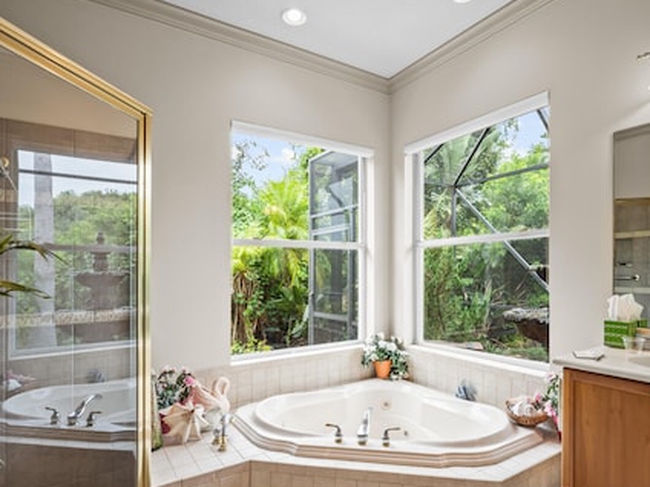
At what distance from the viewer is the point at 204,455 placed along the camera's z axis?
2.13 metres

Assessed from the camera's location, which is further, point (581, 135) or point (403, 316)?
point (403, 316)

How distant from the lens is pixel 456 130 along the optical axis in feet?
9.99

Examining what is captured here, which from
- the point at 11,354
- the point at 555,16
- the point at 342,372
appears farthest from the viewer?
the point at 342,372

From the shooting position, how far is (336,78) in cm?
335

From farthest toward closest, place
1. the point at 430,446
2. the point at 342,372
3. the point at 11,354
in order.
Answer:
1. the point at 342,372
2. the point at 430,446
3. the point at 11,354

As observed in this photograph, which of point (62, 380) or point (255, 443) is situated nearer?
point (62, 380)

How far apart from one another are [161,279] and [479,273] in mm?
2162

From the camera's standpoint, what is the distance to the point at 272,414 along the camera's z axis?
258 cm

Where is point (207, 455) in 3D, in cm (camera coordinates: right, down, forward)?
(-61, 111, 213)

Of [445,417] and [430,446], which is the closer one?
[430,446]

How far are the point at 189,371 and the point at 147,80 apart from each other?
1809 mm

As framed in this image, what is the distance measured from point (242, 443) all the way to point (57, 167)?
5.30 ft

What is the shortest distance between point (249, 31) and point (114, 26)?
817 millimetres

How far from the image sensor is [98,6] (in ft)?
8.40

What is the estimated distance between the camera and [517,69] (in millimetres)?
2643

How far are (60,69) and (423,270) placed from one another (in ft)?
8.77

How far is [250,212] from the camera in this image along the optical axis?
310 centimetres

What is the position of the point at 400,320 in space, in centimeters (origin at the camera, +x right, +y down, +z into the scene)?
(64, 65, 341)

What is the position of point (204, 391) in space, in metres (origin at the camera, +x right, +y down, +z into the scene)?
(-0.72, 0.90, 2.51)

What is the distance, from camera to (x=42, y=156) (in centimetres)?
161

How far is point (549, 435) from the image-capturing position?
7.30 ft

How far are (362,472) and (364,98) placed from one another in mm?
2762
